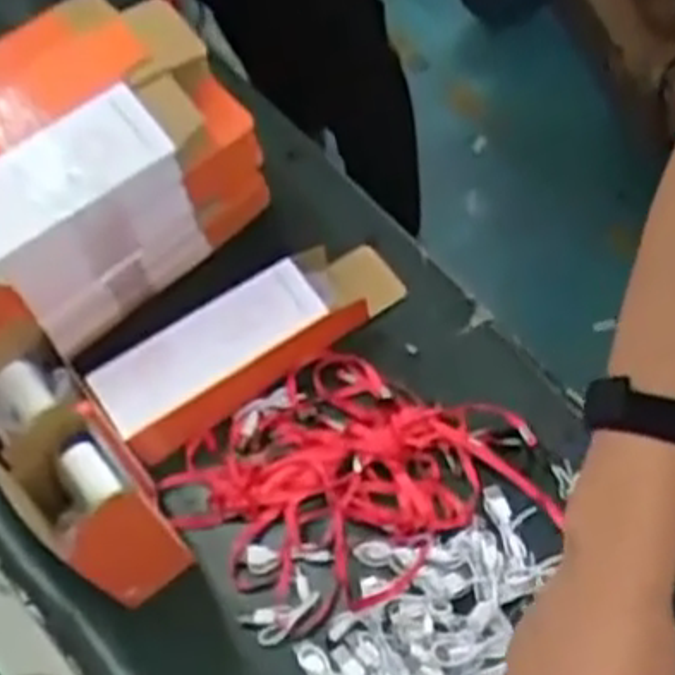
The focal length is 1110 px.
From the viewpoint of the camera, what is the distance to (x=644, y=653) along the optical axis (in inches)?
20.18

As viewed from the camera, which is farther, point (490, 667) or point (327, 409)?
point (327, 409)

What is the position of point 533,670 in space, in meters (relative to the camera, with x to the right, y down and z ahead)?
(0.097, 0.166, 0.533)

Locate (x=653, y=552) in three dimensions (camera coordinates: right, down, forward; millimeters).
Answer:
(151, 103, 510)

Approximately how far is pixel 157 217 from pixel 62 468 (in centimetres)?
25.3

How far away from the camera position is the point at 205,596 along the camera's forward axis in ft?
2.707

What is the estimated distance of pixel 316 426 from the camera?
859 millimetres

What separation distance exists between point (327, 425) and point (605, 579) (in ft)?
1.226

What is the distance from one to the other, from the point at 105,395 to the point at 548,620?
459mm

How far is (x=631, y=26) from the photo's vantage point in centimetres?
128.7

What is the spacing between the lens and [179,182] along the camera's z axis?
848mm

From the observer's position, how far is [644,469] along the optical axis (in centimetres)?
51.1

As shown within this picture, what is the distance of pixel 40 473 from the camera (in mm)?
677

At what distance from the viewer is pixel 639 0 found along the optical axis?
4.154 feet

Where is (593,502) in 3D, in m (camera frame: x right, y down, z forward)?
(0.124, 0.080, 0.525)

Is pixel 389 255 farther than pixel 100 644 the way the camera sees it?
Yes

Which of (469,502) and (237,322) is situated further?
(237,322)

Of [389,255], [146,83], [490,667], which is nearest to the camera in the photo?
[490,667]

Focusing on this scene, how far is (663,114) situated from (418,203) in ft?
1.466

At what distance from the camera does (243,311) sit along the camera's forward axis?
2.895ft

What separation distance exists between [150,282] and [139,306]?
0.032 m

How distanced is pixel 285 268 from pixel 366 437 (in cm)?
14.8

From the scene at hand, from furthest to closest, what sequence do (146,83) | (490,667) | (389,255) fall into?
1. (389,255)
2. (146,83)
3. (490,667)
